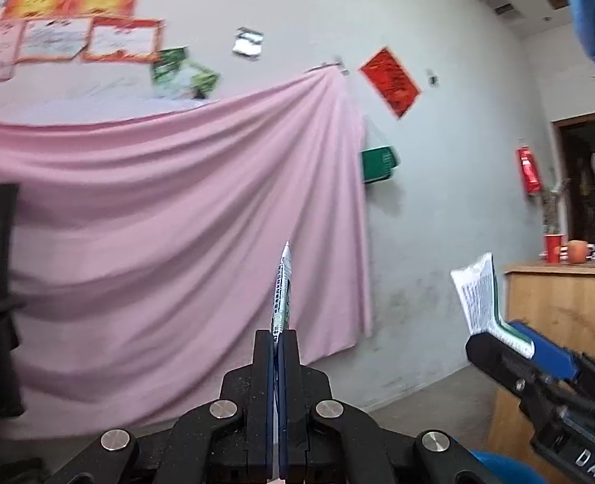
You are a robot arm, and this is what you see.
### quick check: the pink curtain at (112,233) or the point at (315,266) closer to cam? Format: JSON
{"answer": "pink curtain at (112,233)"}

